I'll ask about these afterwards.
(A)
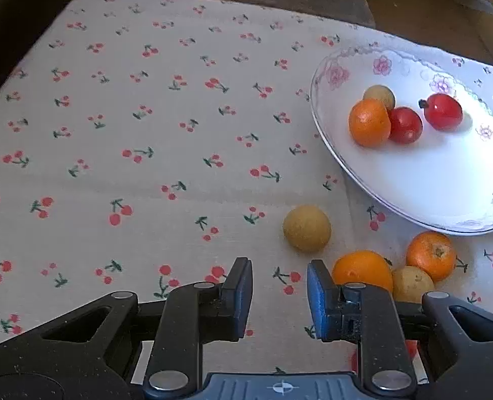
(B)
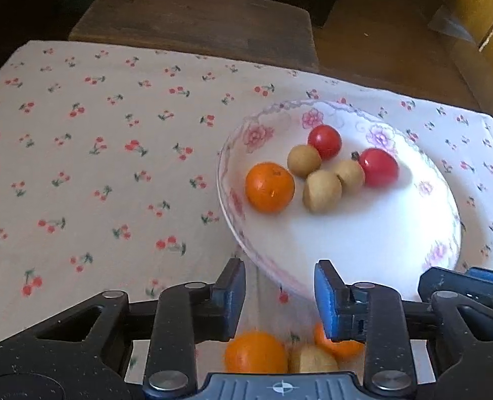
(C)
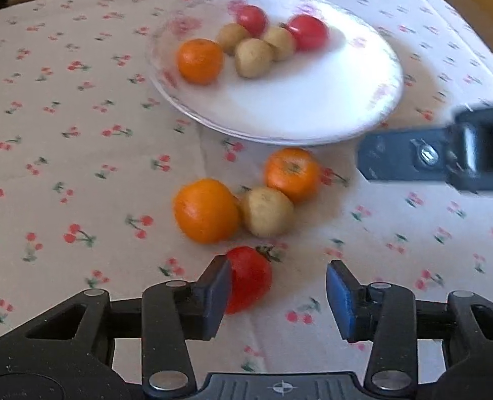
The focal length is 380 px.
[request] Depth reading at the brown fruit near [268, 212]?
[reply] From the lens, the brown fruit near [268, 212] is about 7.8 inches away.
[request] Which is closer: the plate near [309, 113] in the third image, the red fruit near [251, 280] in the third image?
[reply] The nearer to the camera, of the plate near [309, 113] in the third image and the red fruit near [251, 280] in the third image, is the red fruit.
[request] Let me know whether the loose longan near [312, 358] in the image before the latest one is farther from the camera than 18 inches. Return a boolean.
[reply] False
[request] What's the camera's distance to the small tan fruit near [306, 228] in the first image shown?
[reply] The small tan fruit near [306, 228] in the first image shown is at a depth of 8.3 inches.
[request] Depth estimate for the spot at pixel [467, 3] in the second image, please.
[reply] The distance between the lens and the spot at pixel [467, 3] in the second image is 37.0 inches.
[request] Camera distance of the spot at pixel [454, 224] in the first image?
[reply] The z-distance from the camera to the spot at pixel [454, 224] in the first image is 8.9 inches.
